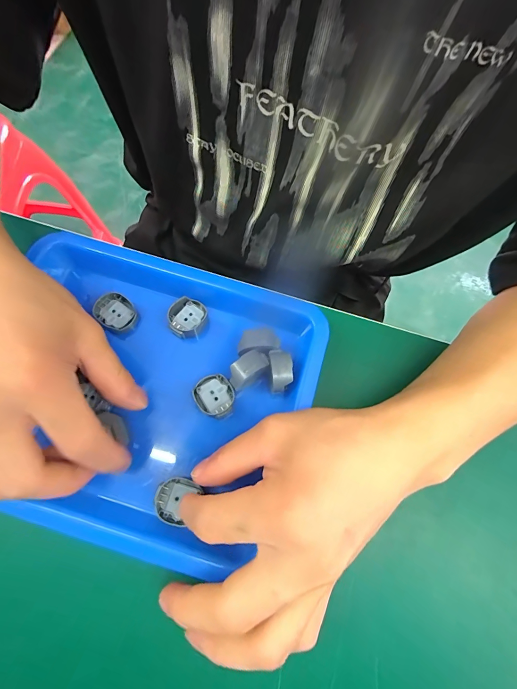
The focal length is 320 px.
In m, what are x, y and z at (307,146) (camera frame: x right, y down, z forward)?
(0.031, -0.124, 0.202)

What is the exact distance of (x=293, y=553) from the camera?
134 mm

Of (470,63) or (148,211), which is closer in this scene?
(470,63)

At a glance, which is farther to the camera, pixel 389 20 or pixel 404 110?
pixel 404 110

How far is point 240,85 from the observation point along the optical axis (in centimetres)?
18.7

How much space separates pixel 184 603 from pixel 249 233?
0.800 ft

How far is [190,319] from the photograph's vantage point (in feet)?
0.77

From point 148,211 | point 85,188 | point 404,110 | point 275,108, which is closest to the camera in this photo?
point 404,110

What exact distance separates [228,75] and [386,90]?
8.9 cm

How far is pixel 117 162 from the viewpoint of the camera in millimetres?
1280

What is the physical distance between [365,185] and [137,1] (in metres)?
0.16

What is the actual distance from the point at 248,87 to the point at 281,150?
0.128ft

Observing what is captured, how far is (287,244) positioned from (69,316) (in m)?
0.17

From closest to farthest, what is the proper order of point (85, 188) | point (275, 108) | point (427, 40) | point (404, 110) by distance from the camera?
point (427, 40)
point (404, 110)
point (275, 108)
point (85, 188)

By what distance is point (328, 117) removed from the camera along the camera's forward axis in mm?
184

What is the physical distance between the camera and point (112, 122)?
4.176 ft

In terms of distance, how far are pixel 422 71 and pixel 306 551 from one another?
0.709 feet

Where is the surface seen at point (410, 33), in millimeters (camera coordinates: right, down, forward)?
(66, -136, 141)

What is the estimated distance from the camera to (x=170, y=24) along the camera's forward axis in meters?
0.17

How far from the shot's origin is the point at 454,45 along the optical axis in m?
0.14

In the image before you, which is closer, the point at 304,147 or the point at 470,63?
the point at 470,63

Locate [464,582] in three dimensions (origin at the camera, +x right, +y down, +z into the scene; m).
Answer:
(0.128, 0.148, 0.200)

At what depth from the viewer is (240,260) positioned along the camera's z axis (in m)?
0.30
